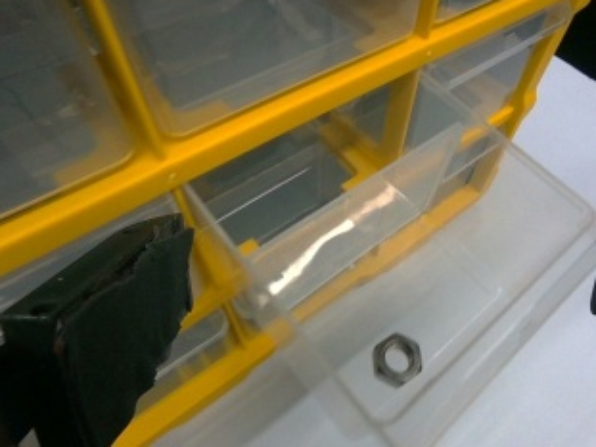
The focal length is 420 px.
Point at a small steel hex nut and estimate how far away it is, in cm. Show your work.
Location: (389, 375)
Opposite edges: (374, 360), (420, 360)
Size in pixels = 420 - 374 = 46 px
Physical size ≈ 2.1 cm
Depth = focal length × physical size / size in pixels = 420 × 2.1 / 46 = 19.2 cm
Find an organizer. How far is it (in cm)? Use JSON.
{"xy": [292, 114], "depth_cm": 15.5}
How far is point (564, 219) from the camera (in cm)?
16.7
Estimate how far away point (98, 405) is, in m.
0.061
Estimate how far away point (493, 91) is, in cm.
27.7
